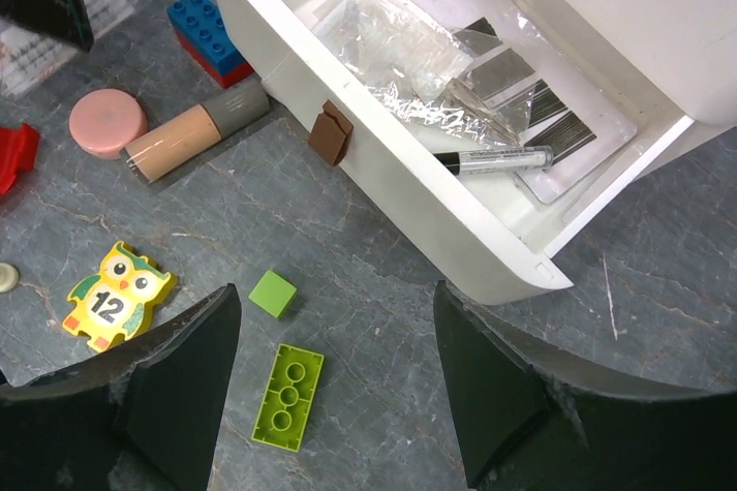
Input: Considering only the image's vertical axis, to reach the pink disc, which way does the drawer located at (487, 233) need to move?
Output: Up
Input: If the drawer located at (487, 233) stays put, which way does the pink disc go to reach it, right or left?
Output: Right
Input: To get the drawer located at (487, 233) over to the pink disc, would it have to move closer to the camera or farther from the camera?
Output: Farther
